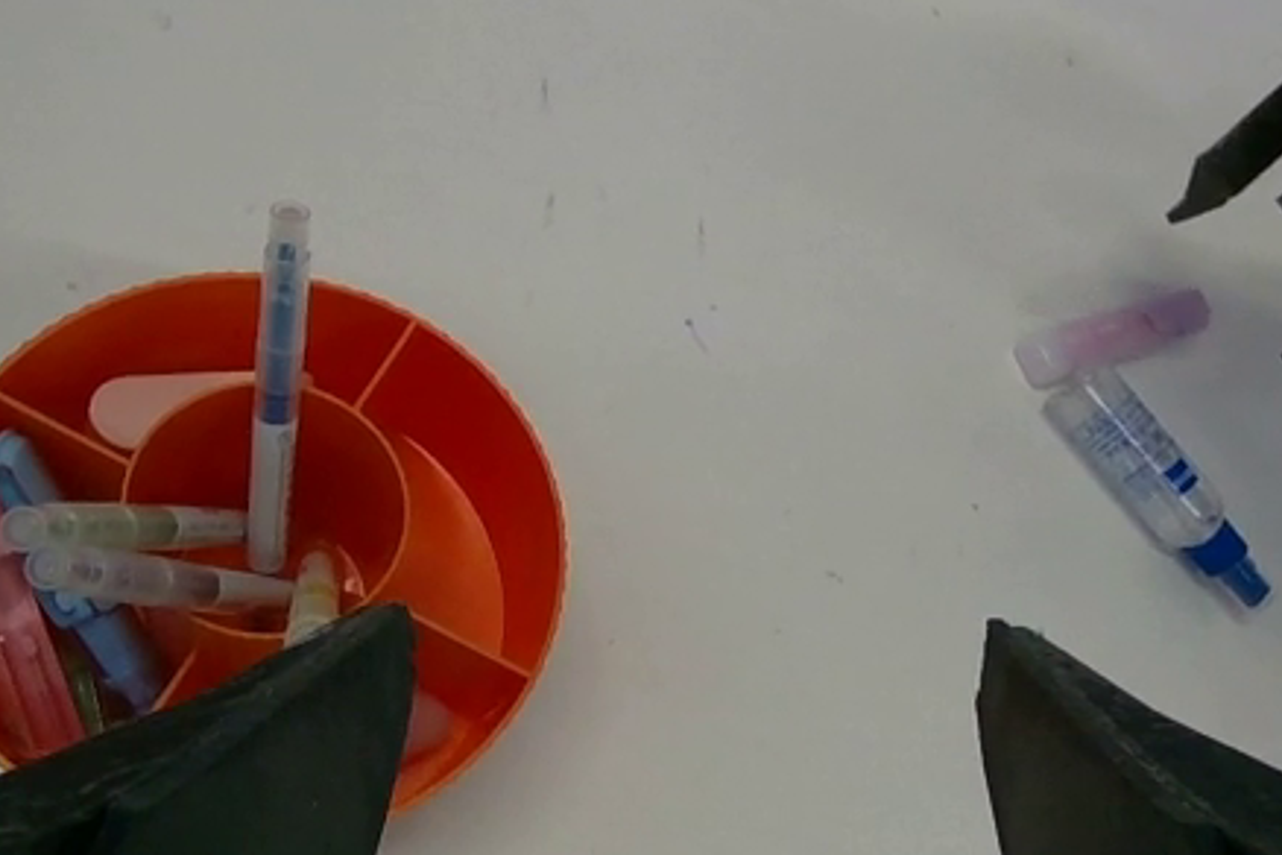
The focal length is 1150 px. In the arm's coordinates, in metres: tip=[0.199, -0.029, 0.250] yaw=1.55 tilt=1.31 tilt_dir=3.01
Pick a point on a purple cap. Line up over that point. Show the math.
Purple cap: pixel (1116, 338)
Going straight down, the gripper lands at: (420, 849)
Error right in the image ≈ 0.294 m
Error up in the image ≈ 0.248 m
Image right, in the arm's axes = (cos(yaw), sin(yaw)) = (cos(1.55), sin(1.55)) = (0.021, 1.000)
Image up, in the arm's axes = (-sin(yaw), cos(yaw)) = (-1.000, 0.021)
Move = error right * image right + error up * image up = 0.294 * (0.021, 1.000) + 0.248 * (-1.000, 0.021) = (-0.242, 0.299) m
Goal = tip + move = (0.199, -0.029) + (-0.242, 0.299) = (-0.043, 0.270) m
Length of the move = sqrt((-0.242)^2 + 0.299^2) = 0.385 m
Lined up already (within 0.02 m)? 0.385 >= 0.02, so no
